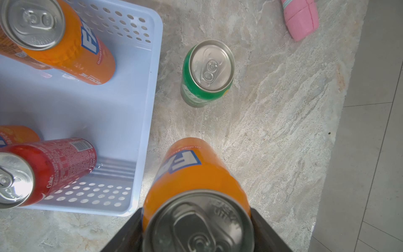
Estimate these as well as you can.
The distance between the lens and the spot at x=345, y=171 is 302 mm.
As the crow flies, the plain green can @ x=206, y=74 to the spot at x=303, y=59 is 269 mm.
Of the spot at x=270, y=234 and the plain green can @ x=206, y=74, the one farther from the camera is the plain green can @ x=206, y=74.
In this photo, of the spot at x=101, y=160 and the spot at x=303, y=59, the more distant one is the spot at x=303, y=59.
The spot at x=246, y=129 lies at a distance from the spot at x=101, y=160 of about 285 mm.
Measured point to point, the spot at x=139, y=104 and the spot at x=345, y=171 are 443 mm apart.
